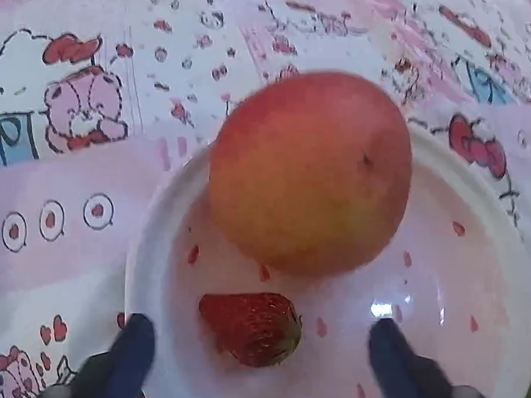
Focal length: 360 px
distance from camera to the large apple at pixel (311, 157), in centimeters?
10.7 centimeters

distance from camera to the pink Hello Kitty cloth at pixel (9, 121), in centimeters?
14.4 centimeters

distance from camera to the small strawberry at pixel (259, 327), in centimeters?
12.9 centimeters

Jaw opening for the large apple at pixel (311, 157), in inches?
2.8 inches

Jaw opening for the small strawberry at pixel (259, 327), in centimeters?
3.5 centimeters

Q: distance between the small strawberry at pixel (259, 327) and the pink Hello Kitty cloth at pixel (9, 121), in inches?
6.2 inches

